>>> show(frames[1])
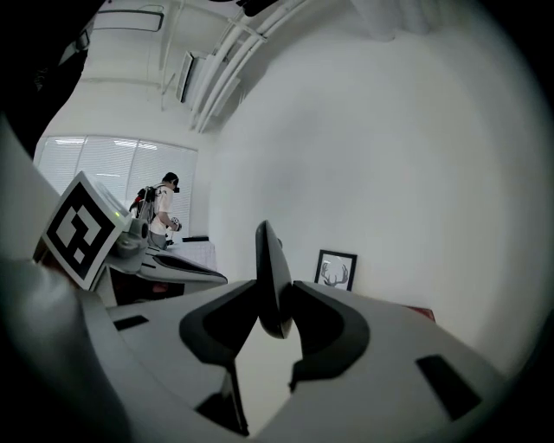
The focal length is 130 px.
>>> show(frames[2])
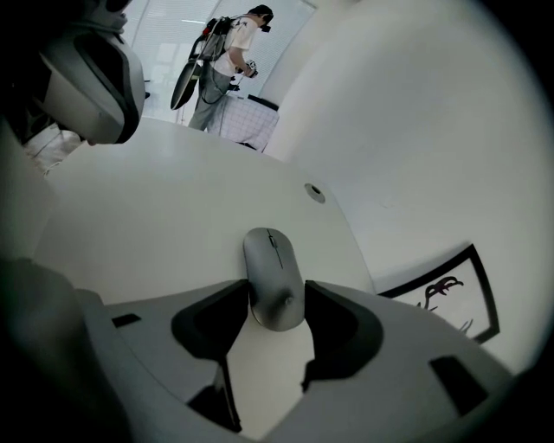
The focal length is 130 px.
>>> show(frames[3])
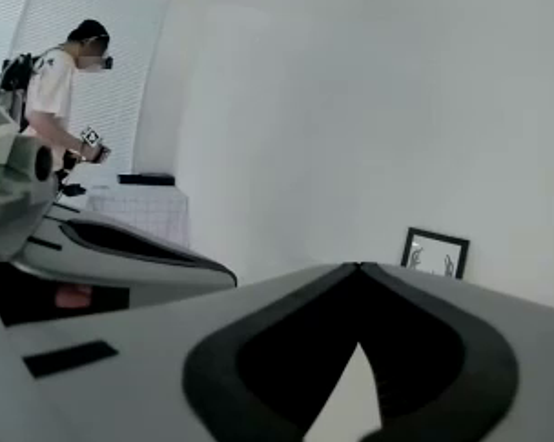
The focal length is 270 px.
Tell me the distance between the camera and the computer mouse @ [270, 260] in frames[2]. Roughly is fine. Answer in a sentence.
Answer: The depth of the computer mouse @ [270, 260] in frames[2] is 11 centimetres.
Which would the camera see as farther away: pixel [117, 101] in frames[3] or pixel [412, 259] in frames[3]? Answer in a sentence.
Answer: From the camera's viewpoint, the farther of pixel [117, 101] in frames[3] and pixel [412, 259] in frames[3] is pixel [117, 101] in frames[3].
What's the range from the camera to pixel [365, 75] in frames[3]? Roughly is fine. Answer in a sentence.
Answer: The camera sees pixel [365, 75] in frames[3] at a depth of 67 centimetres.
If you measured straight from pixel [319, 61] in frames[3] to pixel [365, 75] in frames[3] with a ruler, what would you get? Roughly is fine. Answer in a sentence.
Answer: distance from pixel [319, 61] in frames[3] to pixel [365, 75] in frames[3] is roughly 23 centimetres
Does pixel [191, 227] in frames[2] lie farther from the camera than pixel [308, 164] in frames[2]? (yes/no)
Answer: No
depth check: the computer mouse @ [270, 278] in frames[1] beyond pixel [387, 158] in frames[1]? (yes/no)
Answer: No
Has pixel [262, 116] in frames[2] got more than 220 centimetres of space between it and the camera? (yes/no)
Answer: No
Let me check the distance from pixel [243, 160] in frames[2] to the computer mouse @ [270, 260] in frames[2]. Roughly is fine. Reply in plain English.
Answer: Straight-line distance, pixel [243, 160] in frames[2] to the computer mouse @ [270, 260] in frames[2]: 22 centimetres.
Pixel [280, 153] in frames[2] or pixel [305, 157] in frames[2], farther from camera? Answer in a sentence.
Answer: Of pixel [280, 153] in frames[2] and pixel [305, 157] in frames[2], the more distant from the viewpoint is pixel [280, 153] in frames[2].
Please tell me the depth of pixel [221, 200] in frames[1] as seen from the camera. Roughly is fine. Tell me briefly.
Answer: The camera depth at pixel [221, 200] in frames[1] is 148 centimetres.
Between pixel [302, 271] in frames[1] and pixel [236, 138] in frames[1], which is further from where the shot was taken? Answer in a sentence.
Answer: Of pixel [236, 138] in frames[1] and pixel [302, 271] in frames[1], the more remote from the camera is pixel [236, 138] in frames[1].
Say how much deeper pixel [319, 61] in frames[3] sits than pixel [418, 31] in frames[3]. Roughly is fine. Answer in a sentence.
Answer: Behind pixel [418, 31] in frames[3], at a greater camera distance, sits pixel [319, 61] in frames[3], by 31 centimetres.
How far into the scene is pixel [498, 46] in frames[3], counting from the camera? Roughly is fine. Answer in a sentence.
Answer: Pixel [498, 46] in frames[3] lies at roughly 36 centimetres from the camera.
